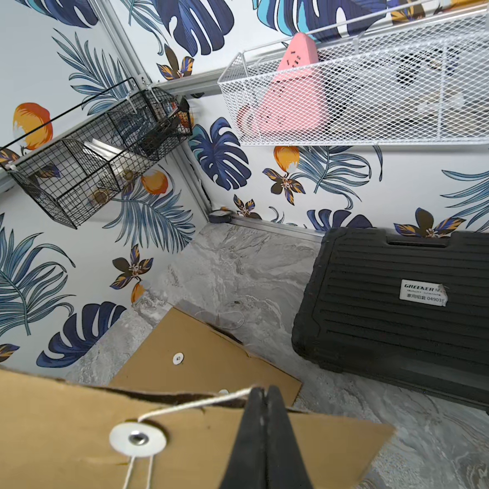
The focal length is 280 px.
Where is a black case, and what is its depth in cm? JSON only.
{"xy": [483, 351], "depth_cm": 37.8}
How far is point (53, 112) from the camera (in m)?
0.607
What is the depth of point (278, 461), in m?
0.064
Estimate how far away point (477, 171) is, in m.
0.469
